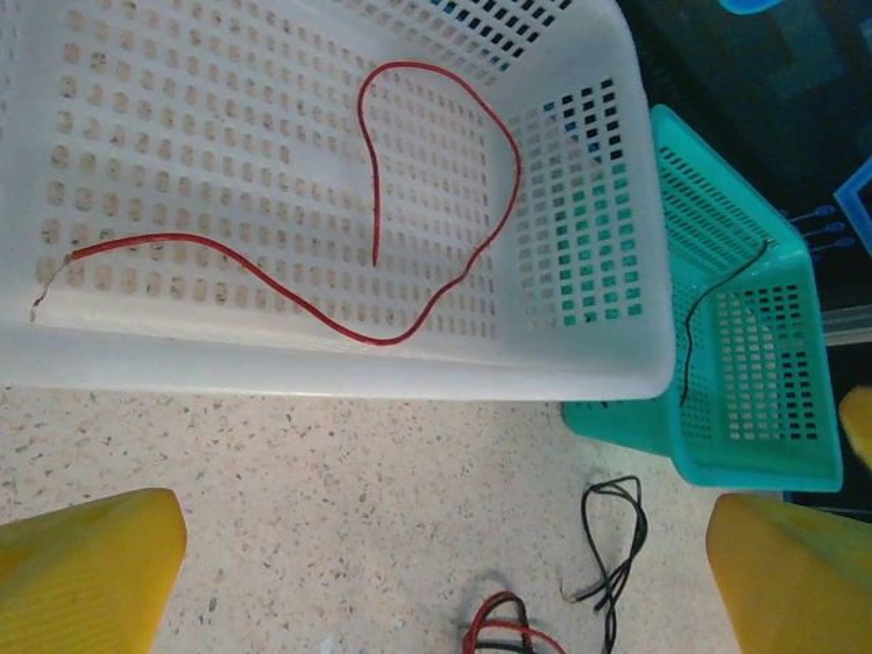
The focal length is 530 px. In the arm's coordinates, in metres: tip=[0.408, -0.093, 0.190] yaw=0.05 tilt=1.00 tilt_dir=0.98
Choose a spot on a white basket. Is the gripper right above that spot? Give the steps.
White basket: pixel (198, 116)
Going straight down, the gripper lands at: (156, 489)
Offset right in the picture: about -0.008 m, ignoring height (the point only appears right of the landing spot because of the viewpoint)
Offset up in the picture: about 0.171 m
Picture right, in the arm's axes = (cos(yaw), sin(yaw)) = (cos(0.05), sin(0.05)) = (0.999, 0.050)
Picture up, in the arm's axes = (-sin(yaw), cos(yaw)) = (-0.050, 0.999)
Move = offset right * picture right + offset up * picture up = -0.008 * (0.999, 0.050) + 0.171 * (-0.050, 0.999) = (-0.017, 0.170) m
Goal = tip + move = (0.408, -0.093) + (-0.017, 0.170) = (0.391, 0.077) m
Length of the move = sqrt((-0.017)^2 + 0.170^2) = 0.171 m
Lined up (within 0.02 m)? 0.171 >= 0.02, so no
